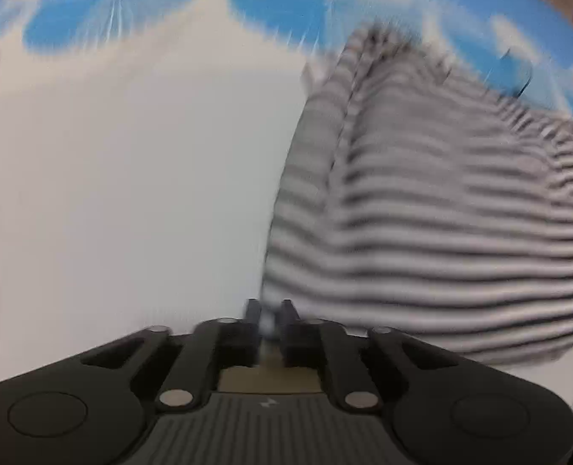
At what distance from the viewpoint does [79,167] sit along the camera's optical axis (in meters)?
0.20

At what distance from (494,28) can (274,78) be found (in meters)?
0.48

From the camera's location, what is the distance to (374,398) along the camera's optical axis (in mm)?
60

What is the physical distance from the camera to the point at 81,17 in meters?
0.26

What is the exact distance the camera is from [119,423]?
0.05 m

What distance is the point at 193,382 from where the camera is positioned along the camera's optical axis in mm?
64

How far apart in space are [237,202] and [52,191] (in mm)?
148

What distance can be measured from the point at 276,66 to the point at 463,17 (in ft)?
1.30

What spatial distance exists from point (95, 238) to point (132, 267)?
36mm

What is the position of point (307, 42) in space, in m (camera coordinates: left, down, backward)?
(-0.023, -0.192, -0.277)

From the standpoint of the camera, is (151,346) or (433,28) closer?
(151,346)

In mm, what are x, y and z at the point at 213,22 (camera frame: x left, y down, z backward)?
(73, -219, -269)

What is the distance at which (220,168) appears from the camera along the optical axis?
21.8 cm

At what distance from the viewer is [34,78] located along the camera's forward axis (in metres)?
0.22

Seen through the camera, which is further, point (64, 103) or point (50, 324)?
point (64, 103)

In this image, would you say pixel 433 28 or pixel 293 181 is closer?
pixel 293 181

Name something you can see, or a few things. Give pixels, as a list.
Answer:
- small black-and-white striped garment (449, 210)

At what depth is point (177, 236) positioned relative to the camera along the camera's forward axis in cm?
19.8
